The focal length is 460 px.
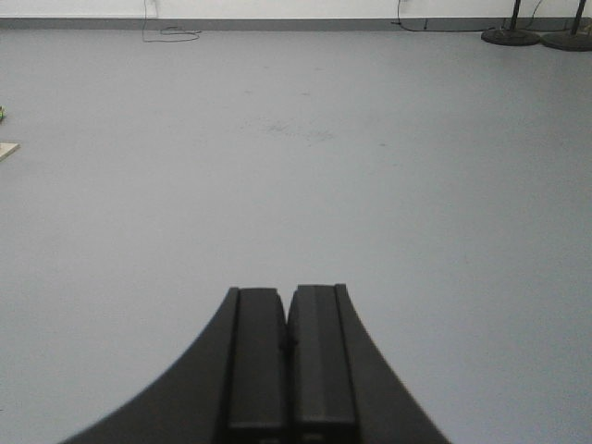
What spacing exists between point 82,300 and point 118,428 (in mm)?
1350

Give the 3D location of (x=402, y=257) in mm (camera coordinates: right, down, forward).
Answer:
(365, 163, 1391)

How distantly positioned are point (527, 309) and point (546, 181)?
2.324ft

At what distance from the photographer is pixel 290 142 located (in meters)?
2.06

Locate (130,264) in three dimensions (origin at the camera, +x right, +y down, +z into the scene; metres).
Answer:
(-0.471, 0.185, 1.410)

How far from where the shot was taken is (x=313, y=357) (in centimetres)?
10.3

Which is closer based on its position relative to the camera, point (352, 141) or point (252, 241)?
point (252, 241)

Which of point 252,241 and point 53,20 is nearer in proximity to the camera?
point 252,241

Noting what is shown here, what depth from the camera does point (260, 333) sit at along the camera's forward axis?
4.46 inches

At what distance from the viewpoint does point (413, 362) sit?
108.9cm

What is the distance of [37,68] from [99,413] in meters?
2.86

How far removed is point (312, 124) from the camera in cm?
222.2

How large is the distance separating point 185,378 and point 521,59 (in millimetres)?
3349

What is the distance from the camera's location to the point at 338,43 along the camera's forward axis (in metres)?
3.35

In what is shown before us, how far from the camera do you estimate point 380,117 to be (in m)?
2.26

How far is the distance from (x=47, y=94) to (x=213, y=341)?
298.2 centimetres

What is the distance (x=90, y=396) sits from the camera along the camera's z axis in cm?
104.6

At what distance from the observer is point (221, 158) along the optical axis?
6.427 feet

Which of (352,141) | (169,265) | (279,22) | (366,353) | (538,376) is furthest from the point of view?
(279,22)

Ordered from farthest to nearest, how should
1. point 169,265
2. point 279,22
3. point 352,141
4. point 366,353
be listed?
point 279,22 > point 352,141 > point 169,265 > point 366,353

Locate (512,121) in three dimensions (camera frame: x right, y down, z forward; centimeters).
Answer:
(108.8, -39.3, 216.3)

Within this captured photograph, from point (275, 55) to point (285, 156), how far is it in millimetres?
1469

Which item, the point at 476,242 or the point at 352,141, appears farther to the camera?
the point at 352,141
